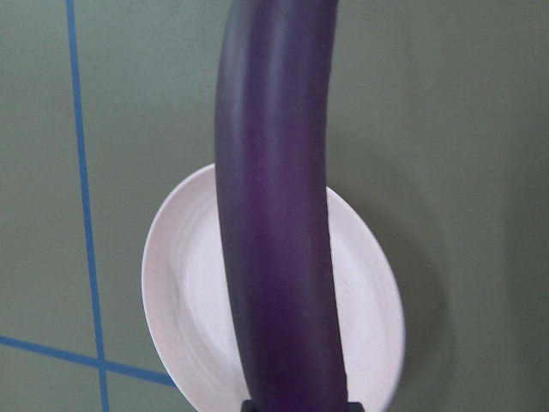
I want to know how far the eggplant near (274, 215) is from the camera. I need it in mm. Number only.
95

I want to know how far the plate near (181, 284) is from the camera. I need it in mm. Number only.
344

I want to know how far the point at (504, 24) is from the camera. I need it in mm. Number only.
229

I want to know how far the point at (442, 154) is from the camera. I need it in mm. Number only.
249

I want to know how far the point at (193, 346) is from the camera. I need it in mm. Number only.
338

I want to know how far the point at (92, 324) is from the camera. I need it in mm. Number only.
411

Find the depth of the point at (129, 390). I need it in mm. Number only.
392

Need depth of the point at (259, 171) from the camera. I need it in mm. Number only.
94

